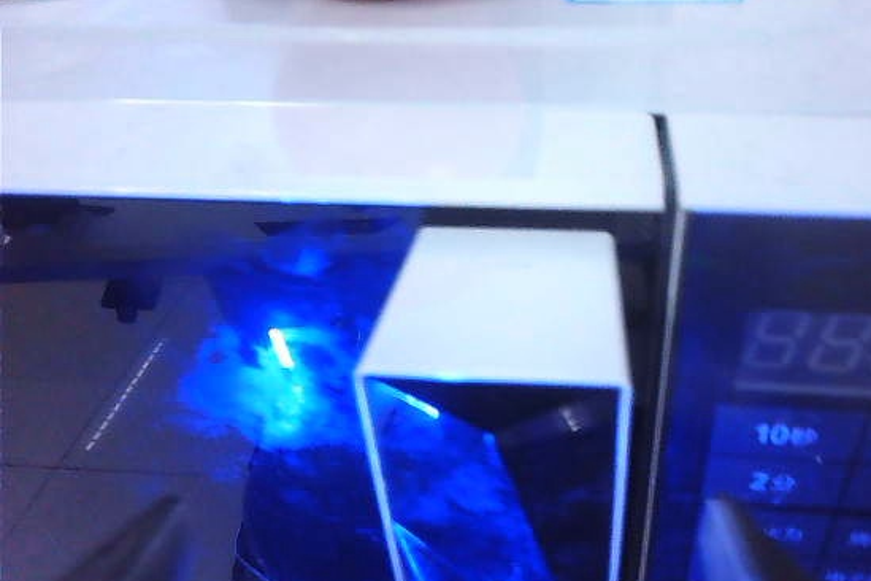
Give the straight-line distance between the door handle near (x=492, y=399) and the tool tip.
1.6cm
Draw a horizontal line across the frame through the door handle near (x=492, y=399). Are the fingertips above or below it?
below
